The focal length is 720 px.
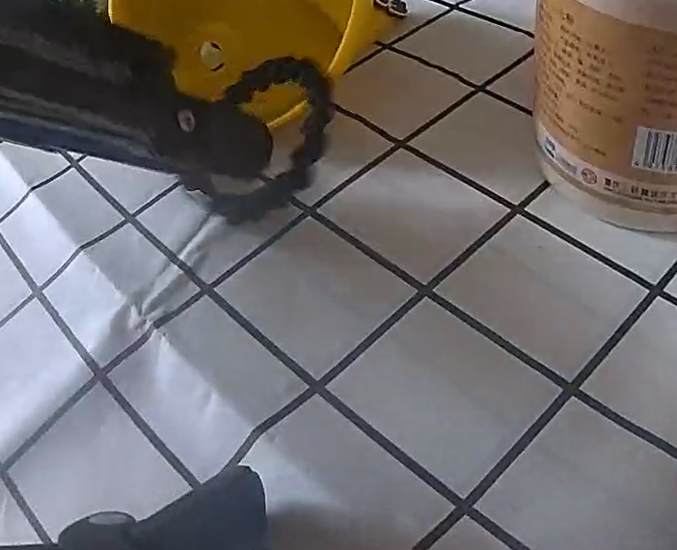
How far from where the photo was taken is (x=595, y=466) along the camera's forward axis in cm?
14.8

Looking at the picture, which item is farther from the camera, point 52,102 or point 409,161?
point 409,161

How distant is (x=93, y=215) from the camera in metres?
0.232

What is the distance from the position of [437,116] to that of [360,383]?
0.105m

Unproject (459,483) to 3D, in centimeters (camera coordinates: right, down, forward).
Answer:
(2.6, 4.6, 15.1)

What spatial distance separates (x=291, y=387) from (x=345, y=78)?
0.130 m

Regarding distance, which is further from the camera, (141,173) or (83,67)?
(141,173)

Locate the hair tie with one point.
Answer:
(321, 118)

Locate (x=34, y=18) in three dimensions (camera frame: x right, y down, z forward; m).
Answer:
(-0.062, -0.050, 0.127)

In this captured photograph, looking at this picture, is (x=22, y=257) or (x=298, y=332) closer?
(x=298, y=332)

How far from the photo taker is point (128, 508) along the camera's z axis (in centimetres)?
16.1

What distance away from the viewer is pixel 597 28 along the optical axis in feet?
0.505

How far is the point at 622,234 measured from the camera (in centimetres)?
19.0

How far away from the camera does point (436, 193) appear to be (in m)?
0.212

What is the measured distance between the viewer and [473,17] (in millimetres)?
276

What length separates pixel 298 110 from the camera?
0.226 metres

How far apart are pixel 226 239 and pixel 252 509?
0.104 metres

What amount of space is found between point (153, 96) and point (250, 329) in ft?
0.212
